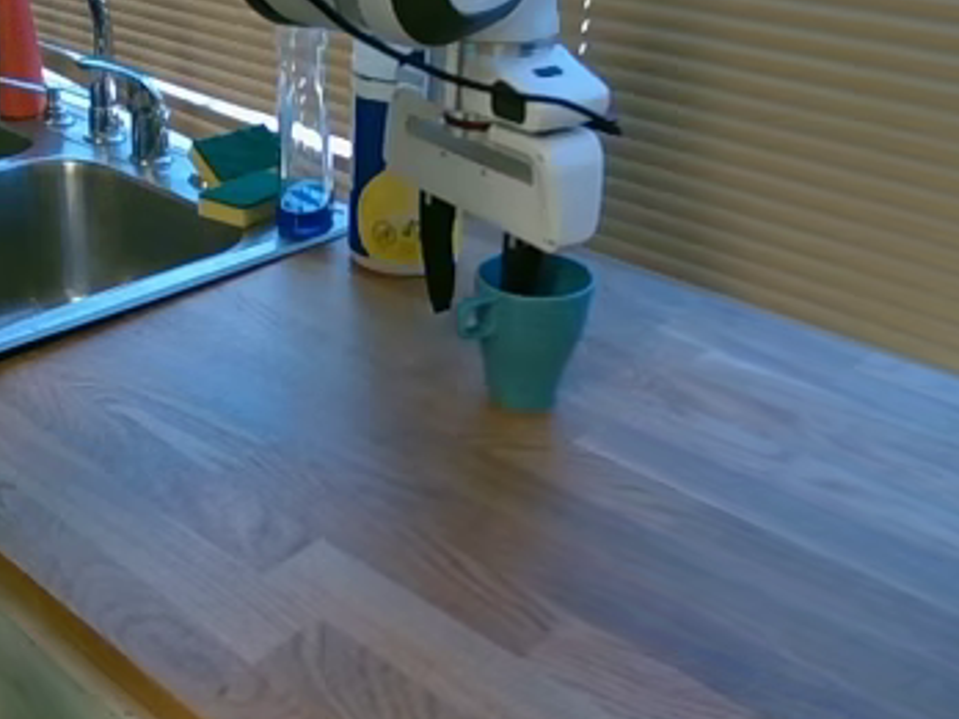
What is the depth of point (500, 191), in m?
0.722
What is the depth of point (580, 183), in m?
0.674
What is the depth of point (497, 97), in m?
0.673
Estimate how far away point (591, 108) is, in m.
0.664
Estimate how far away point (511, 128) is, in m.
0.681
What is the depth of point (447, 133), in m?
0.759
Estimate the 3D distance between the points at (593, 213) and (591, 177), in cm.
2.4
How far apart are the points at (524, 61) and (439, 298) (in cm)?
21.4
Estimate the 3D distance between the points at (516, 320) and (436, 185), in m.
0.114
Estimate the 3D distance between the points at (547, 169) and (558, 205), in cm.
2.3
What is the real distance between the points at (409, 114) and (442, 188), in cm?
6.2
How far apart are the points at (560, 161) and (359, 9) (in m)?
0.153
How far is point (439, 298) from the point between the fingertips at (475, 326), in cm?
4.0
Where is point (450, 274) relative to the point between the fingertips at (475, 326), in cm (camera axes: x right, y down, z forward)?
-1.7, -4.2, 1.6
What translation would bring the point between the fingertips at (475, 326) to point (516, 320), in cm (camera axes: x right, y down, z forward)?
2.2, 0.1, -5.5
